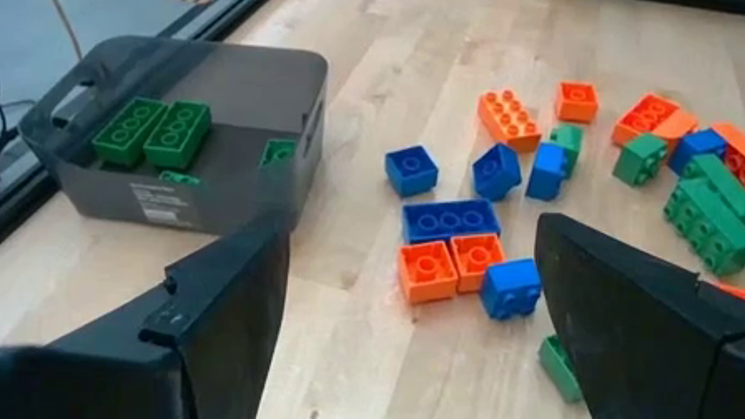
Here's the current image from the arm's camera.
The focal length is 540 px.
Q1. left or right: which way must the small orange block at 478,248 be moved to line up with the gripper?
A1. left

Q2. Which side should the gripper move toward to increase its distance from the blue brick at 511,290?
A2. left

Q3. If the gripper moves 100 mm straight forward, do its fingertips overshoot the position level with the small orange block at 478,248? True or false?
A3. false

